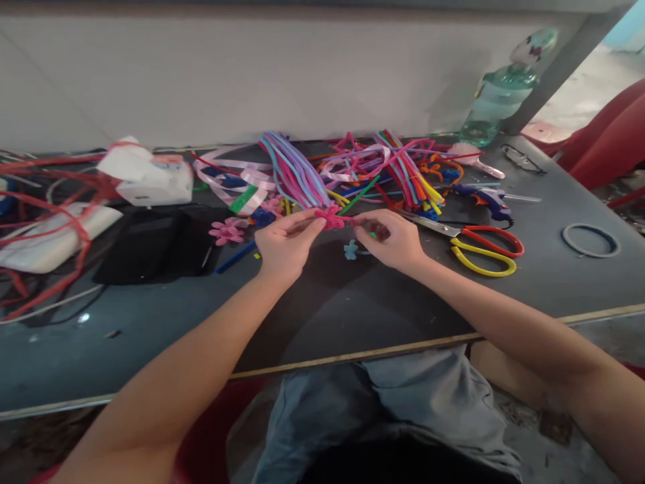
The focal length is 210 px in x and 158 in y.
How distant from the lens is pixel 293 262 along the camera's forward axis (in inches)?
10.46

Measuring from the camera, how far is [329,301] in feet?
0.953

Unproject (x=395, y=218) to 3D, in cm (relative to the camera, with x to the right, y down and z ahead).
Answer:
(9.6, -4.1, 25.9)

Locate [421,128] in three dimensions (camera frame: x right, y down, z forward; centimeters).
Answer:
(25.6, -38.8, 50.5)

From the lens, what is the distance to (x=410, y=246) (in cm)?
25.1

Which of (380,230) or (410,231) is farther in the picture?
(380,230)

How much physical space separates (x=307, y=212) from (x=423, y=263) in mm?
173

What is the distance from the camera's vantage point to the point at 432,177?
0.435 meters

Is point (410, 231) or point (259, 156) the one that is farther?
point (259, 156)

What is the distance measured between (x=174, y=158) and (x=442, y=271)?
0.542 meters

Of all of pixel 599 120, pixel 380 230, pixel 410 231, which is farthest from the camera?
pixel 599 120

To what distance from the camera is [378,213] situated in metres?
0.270

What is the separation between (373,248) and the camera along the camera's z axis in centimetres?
26.6

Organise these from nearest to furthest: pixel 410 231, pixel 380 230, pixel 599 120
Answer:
pixel 410 231 < pixel 380 230 < pixel 599 120

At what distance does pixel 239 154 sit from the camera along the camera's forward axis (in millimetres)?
608

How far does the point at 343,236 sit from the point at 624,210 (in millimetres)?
2263

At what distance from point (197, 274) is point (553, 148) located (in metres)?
1.574

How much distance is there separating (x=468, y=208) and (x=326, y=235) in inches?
11.00

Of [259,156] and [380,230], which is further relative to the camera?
[259,156]

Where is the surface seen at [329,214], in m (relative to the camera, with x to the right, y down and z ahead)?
(0.012, -0.048, 0.277)

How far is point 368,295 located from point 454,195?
30.9 centimetres

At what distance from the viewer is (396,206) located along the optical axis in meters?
0.371

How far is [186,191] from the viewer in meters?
0.428
